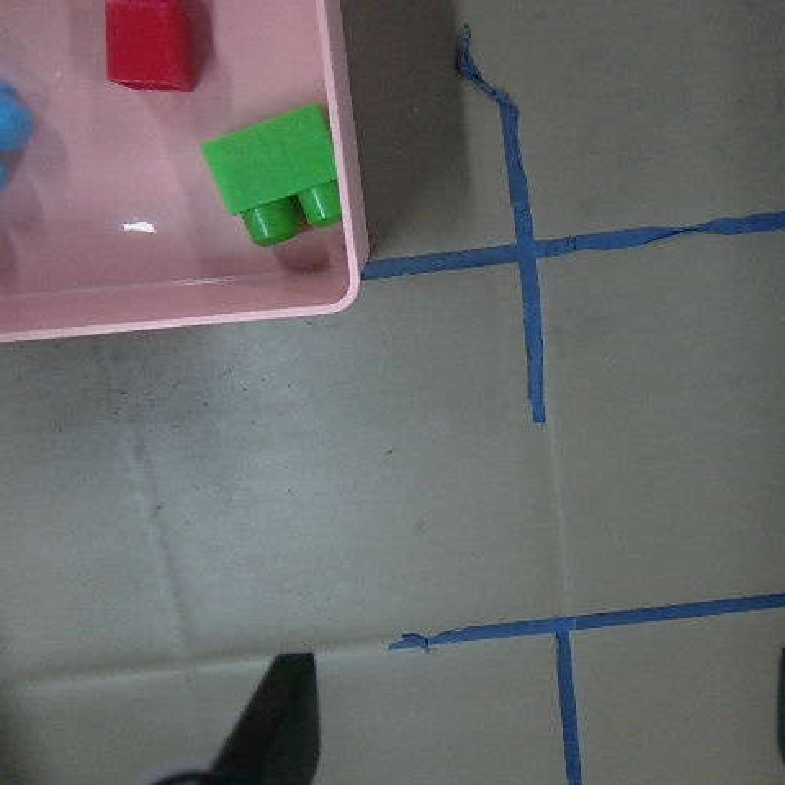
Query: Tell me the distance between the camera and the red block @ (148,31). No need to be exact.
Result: 15in
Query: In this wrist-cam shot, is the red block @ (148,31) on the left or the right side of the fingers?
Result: left
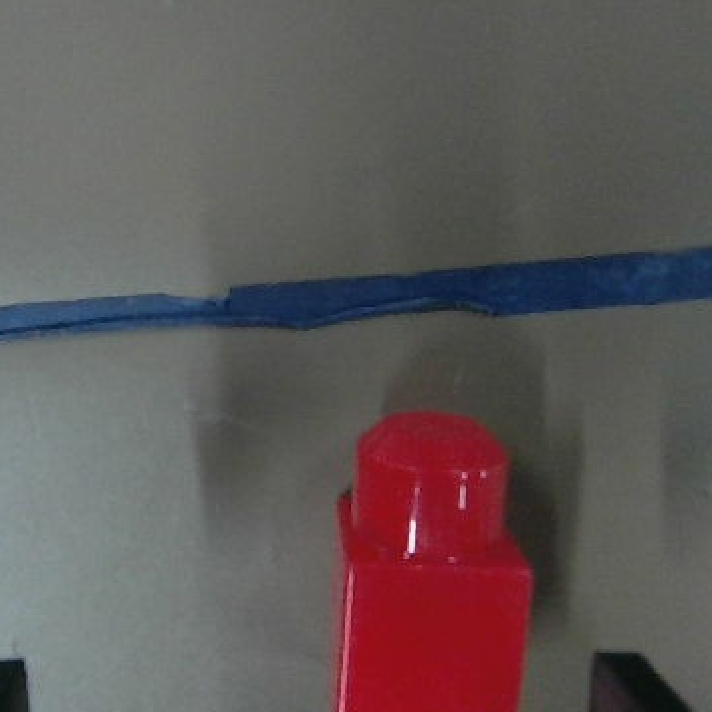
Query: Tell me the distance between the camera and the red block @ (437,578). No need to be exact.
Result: 6in
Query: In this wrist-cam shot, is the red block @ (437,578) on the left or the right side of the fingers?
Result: right
